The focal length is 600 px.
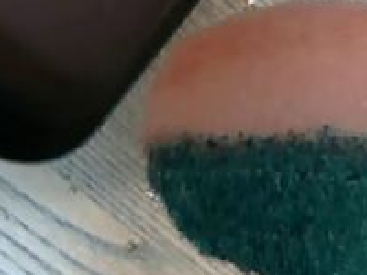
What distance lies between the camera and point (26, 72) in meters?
0.247

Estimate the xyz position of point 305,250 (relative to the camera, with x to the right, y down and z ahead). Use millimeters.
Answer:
(13, 12, 66)

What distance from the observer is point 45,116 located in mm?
250

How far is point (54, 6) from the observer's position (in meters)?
0.241

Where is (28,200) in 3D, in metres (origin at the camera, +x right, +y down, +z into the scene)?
(-0.059, 0.024, 0.263)

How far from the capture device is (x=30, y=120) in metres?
0.249

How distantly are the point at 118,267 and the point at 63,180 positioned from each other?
4.3cm

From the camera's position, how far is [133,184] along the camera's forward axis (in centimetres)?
25.9

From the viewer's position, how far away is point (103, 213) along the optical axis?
263 millimetres

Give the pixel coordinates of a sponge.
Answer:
(362,145)

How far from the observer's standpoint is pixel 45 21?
24.2 cm

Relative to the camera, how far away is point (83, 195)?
261mm
